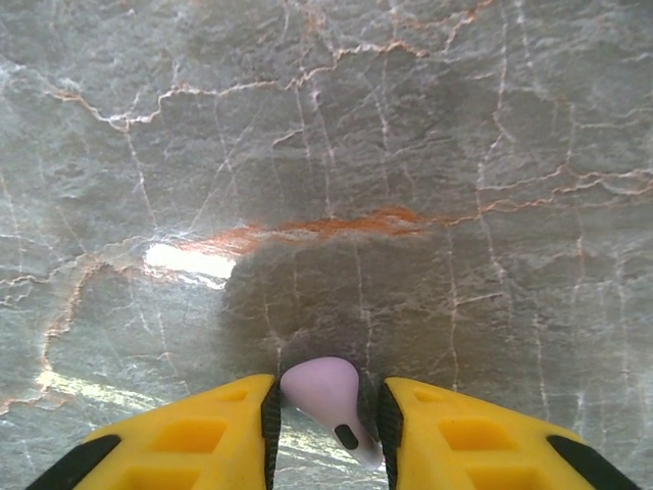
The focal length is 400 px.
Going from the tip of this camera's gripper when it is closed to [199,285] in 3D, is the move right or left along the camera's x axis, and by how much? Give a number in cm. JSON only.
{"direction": "left", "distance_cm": 2.9}

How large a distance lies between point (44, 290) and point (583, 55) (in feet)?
0.397

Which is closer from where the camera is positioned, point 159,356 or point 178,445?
point 178,445

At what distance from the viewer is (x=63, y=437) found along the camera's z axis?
0.106 metres

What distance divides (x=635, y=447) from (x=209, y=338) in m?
0.099

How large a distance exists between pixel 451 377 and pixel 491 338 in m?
0.013

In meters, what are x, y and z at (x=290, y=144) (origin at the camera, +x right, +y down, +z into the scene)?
(-0.008, -0.019, 0.077)

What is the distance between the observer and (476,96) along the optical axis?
7.1cm

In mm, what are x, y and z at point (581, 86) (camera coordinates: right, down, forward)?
(43, -27, 68)

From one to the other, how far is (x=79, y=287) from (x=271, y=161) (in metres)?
0.055

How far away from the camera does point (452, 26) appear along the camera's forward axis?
2.66 inches

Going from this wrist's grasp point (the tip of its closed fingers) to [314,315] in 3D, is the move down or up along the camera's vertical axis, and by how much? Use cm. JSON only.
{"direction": "up", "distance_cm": 1.9}

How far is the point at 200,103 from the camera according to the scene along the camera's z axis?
0.076 metres

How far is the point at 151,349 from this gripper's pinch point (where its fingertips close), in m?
0.044

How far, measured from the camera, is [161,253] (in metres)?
0.087

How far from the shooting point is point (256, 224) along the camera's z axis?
82 millimetres

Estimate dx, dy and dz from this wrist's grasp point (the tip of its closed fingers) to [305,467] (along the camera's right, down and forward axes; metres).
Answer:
(-0.007, 0.022, 0.007)

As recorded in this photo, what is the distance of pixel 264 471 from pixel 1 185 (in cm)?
8.2

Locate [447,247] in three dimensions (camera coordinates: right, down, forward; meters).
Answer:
(0.023, 0.001, 0.079)

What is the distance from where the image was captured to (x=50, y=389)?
0.334 ft

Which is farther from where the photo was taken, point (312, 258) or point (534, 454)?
point (312, 258)

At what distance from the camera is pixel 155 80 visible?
7.6cm

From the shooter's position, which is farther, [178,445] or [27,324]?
[27,324]

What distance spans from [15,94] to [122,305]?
0.049m

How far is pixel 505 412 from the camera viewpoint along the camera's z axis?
70mm
